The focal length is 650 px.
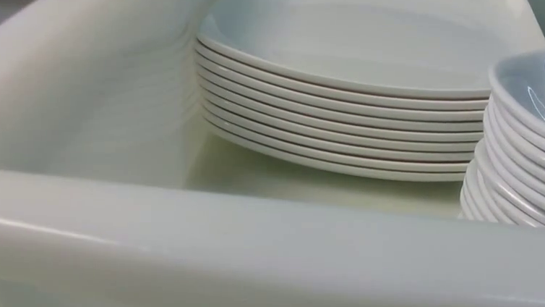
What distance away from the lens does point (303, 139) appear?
0.410m

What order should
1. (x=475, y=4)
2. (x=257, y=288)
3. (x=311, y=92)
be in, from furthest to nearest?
(x=475, y=4) > (x=311, y=92) > (x=257, y=288)

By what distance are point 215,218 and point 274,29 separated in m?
0.367

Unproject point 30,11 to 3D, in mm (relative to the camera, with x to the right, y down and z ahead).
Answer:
(-99, -58, 286)

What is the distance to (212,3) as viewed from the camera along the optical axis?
1.607ft

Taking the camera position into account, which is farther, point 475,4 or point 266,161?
point 475,4

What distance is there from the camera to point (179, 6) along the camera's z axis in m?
0.420

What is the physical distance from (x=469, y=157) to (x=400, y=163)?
4.3 centimetres

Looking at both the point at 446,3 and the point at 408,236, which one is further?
the point at 446,3

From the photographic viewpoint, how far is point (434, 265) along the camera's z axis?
145mm

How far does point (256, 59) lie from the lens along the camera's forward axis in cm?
39.8

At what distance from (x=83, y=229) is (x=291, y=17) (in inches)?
15.78

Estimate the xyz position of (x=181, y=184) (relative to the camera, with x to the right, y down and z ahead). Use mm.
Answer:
(-58, 20, 423)

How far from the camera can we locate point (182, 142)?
1.391ft

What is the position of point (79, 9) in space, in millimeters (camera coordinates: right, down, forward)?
(-82, -62, 296)

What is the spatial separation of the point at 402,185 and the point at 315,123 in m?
0.080

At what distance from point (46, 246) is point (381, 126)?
267 mm

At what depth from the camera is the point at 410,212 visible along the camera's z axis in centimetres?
41.2

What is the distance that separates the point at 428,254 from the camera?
14.9 cm

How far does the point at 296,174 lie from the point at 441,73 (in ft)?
0.425

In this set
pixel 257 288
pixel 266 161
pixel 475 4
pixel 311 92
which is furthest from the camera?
pixel 475 4

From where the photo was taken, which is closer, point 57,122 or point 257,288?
point 257,288

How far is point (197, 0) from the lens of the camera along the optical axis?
0.459 meters
